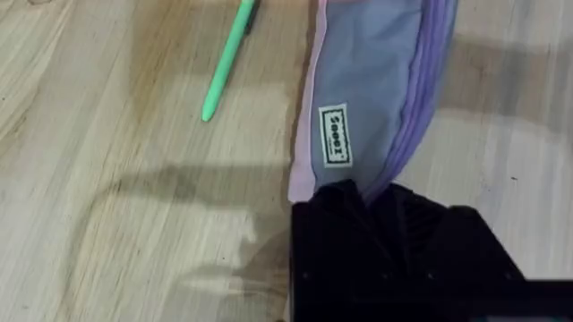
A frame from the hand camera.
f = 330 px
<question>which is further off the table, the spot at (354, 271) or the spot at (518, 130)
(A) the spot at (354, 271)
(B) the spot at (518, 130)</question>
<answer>(A)</answer>
